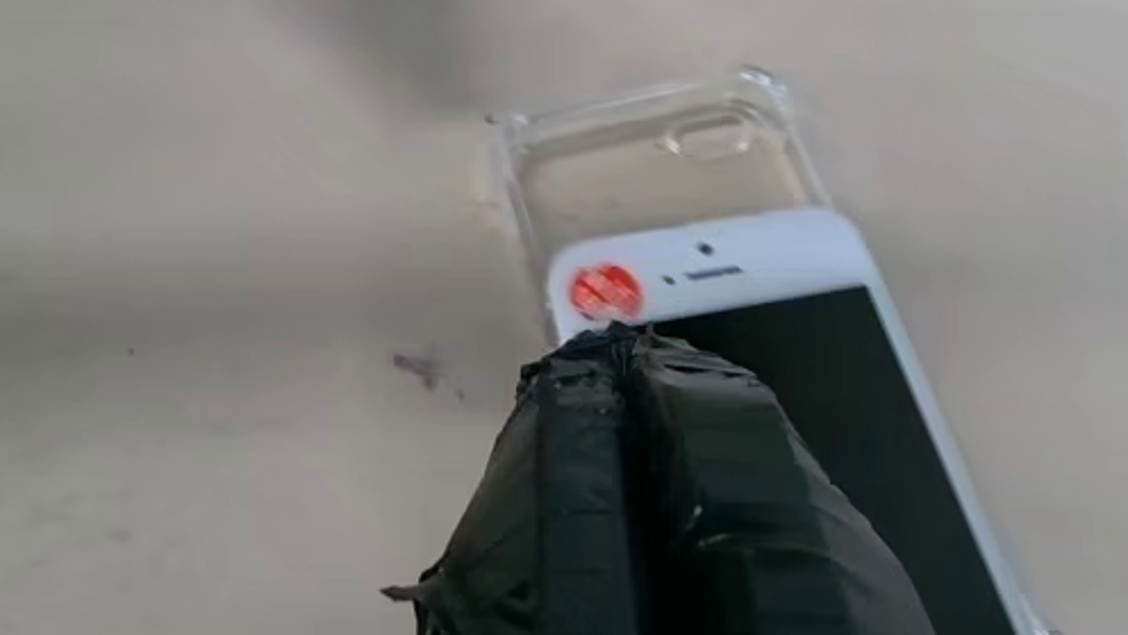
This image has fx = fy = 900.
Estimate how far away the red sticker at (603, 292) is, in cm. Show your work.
Actual size: about 1.2 cm
Edges: (569, 292), (642, 292)
Apparent size = 642 - 569 = 73 px
Depth = focal length * actual size / apparent size = 900 * 1.2 / 73 = 14.8 cm
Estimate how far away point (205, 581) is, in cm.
13.2
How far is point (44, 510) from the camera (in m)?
0.14
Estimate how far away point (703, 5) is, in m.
0.18
